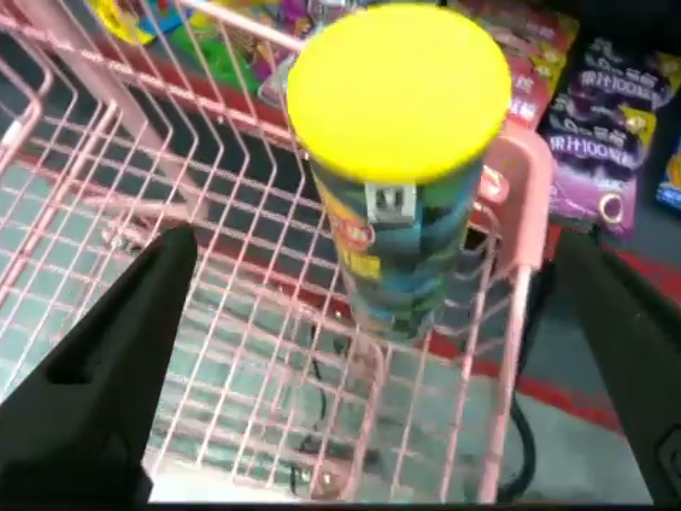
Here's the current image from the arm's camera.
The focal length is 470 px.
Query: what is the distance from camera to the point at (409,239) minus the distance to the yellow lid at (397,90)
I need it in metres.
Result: by 0.028 metres
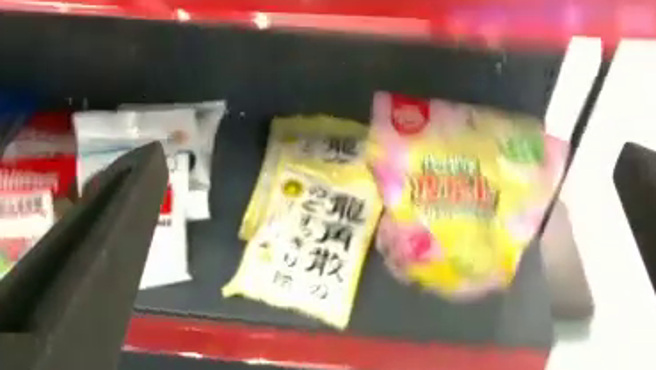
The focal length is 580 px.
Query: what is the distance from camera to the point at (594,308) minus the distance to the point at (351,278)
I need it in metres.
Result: by 0.554 metres
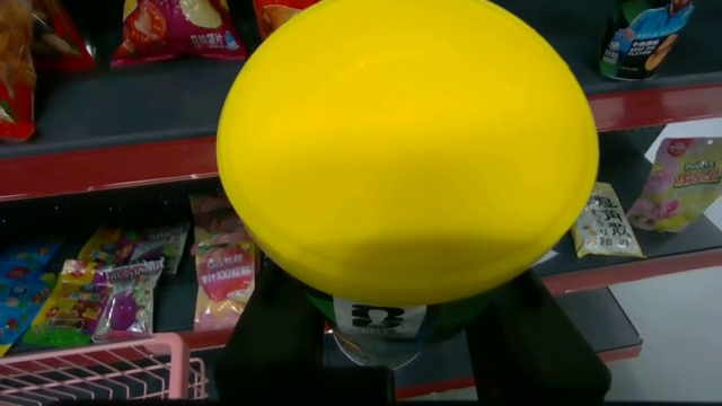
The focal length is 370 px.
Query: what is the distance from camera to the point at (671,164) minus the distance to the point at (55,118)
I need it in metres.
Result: by 0.306 metres
